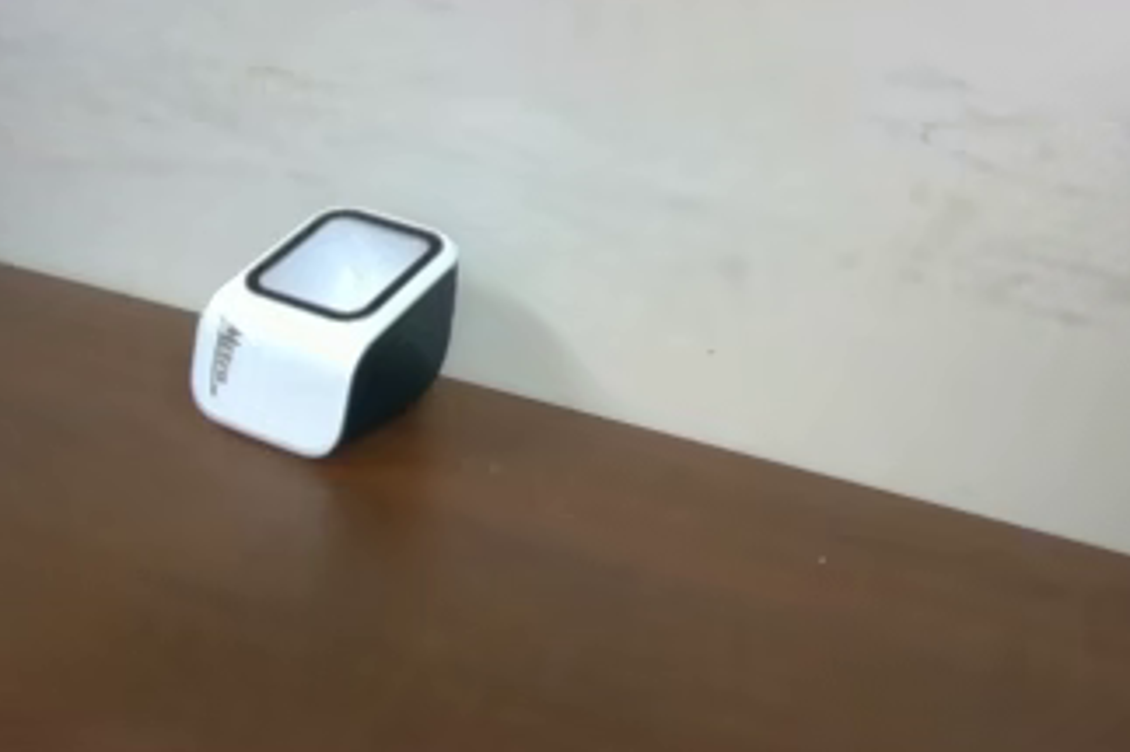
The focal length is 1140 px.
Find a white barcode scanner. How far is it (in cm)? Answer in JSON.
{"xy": [320, 348], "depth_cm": 52.6}
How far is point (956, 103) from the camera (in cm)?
53.5
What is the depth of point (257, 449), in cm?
54.9
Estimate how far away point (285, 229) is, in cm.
65.9
